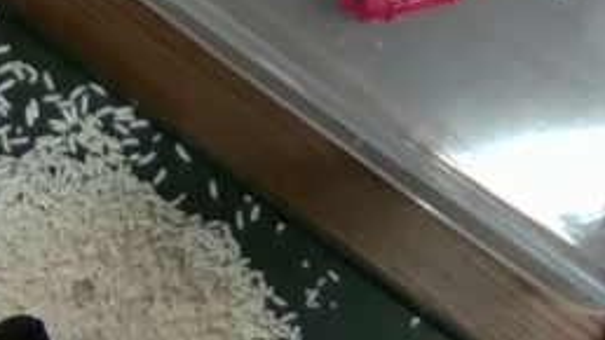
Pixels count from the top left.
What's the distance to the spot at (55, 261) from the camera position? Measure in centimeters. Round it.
28 cm
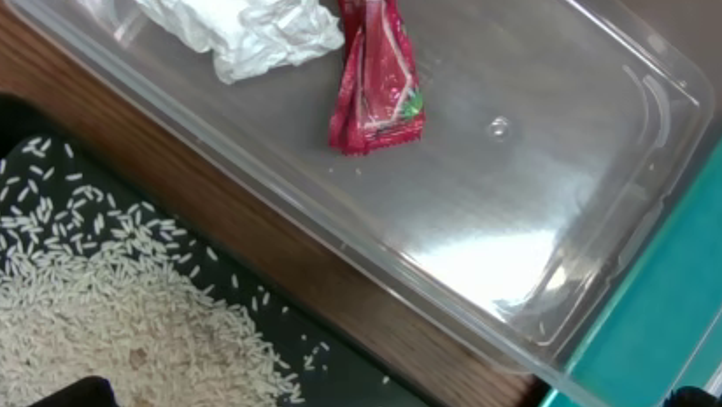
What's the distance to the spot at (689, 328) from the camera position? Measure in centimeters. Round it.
29 cm
